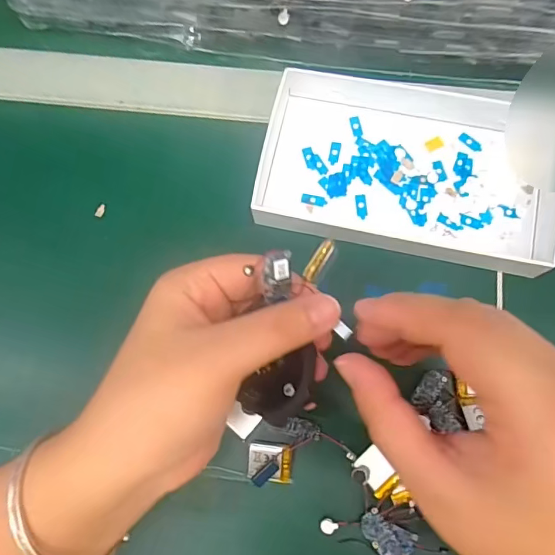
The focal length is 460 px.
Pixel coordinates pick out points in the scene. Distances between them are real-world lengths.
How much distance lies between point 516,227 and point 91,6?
325 mm

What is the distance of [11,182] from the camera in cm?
56.3

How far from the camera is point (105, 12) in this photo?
0.330m

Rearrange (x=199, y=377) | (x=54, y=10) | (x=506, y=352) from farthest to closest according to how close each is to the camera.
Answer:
1. (x=54, y=10)
2. (x=199, y=377)
3. (x=506, y=352)

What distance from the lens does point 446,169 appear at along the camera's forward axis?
0.984 ft

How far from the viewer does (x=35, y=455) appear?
19.1 centimetres

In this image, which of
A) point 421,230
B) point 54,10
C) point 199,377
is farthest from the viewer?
point 54,10

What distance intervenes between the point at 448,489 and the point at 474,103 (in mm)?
256

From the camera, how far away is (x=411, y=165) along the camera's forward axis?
0.301 meters

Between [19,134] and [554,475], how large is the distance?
0.604m

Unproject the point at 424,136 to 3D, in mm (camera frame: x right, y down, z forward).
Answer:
(96, -92, 305)

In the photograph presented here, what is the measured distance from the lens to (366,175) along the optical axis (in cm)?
30.2

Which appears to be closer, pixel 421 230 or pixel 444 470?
pixel 444 470

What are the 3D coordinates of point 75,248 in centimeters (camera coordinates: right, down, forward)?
(-28.8, -4.2, 66.3)

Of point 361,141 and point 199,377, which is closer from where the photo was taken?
point 199,377

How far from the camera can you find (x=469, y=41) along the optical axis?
1.040 feet

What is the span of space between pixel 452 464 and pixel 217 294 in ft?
0.376

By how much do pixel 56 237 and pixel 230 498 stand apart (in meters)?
0.453

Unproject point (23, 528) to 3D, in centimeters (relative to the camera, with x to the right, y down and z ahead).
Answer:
(-9.9, 9.8, 18.0)

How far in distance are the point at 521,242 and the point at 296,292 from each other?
0.167 m

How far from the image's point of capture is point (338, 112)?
31.1cm

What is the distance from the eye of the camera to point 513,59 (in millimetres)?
328

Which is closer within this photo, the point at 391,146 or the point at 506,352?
the point at 506,352
